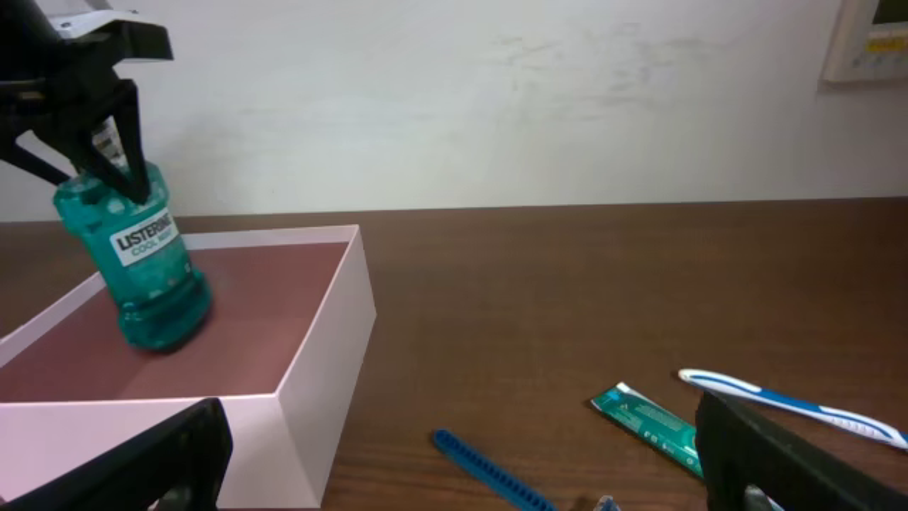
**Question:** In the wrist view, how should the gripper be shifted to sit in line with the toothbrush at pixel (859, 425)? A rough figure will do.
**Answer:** 25 cm right and 14 cm down

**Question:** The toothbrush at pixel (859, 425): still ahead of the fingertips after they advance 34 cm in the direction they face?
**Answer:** No

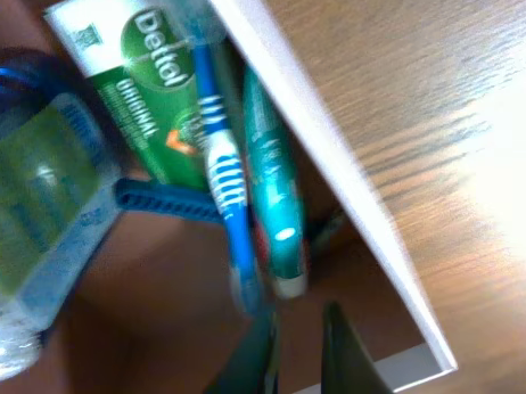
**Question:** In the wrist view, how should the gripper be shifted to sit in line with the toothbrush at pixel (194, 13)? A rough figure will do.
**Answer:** 3 cm left and 7 cm up

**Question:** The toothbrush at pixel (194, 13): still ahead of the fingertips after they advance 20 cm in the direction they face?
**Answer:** No

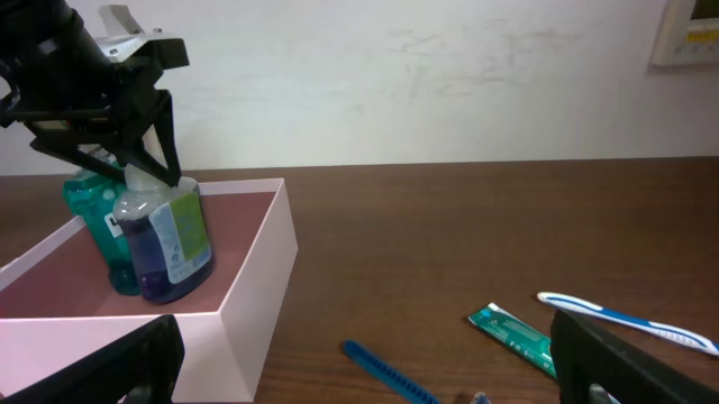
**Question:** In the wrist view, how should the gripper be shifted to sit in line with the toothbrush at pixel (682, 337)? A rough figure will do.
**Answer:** 25 cm right and 14 cm down

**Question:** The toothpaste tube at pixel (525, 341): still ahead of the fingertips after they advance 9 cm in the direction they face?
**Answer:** Yes

